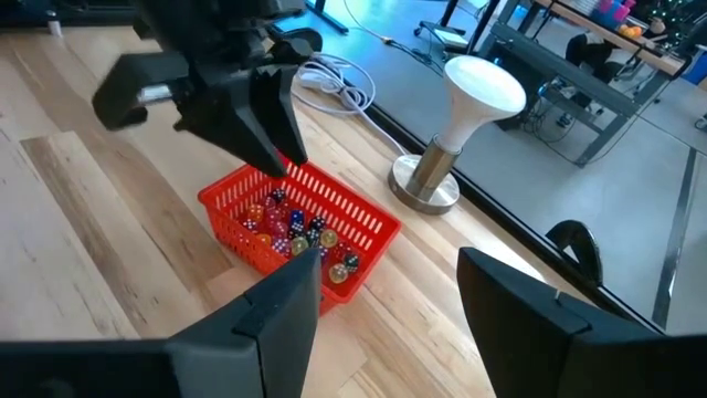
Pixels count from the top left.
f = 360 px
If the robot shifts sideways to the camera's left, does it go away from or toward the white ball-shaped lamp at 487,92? Away from.
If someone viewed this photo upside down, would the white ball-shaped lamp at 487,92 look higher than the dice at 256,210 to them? No.
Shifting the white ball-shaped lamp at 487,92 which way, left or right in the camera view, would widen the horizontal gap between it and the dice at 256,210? Right.
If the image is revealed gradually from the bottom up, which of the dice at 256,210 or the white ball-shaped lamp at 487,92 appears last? The white ball-shaped lamp.
